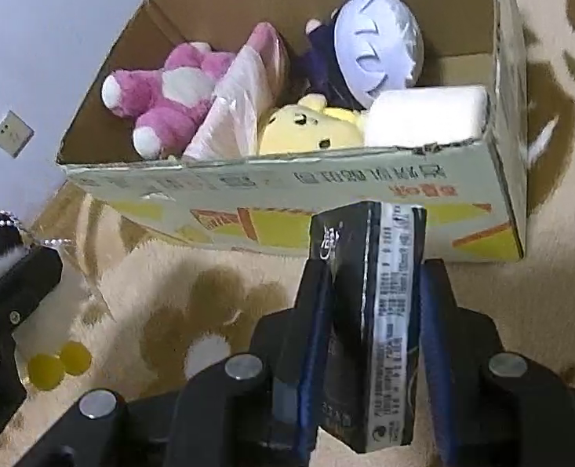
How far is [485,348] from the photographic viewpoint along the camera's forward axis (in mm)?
82

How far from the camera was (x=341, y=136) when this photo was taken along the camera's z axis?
25.3 cm

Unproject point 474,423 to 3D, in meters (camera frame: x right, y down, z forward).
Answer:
(0.027, 0.031, 0.067)

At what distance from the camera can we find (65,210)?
1.483 ft

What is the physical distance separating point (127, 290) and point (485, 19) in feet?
1.00

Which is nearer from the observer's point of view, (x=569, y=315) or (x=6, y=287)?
(x=6, y=287)

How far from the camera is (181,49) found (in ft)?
1.05

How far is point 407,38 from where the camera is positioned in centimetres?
22.4

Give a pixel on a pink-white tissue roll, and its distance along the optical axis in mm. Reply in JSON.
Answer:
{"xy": [430, 117], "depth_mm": 178}

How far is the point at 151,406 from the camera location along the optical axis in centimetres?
7.8

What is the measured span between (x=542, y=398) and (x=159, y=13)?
337 millimetres

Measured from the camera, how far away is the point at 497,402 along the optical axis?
0.07 m

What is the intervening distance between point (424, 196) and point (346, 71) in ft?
0.35

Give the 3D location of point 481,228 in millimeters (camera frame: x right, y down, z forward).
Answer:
(79, -1, 189)

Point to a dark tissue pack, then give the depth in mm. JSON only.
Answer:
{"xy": [375, 321], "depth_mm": 108}

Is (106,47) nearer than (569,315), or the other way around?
(569,315)

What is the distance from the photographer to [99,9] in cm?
102.3

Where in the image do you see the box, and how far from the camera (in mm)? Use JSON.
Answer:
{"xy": [296, 179], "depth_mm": 183}

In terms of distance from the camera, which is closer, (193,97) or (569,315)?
(569,315)

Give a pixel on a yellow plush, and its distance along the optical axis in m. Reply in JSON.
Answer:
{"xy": [309, 123], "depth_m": 0.264}

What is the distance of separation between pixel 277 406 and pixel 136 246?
309mm
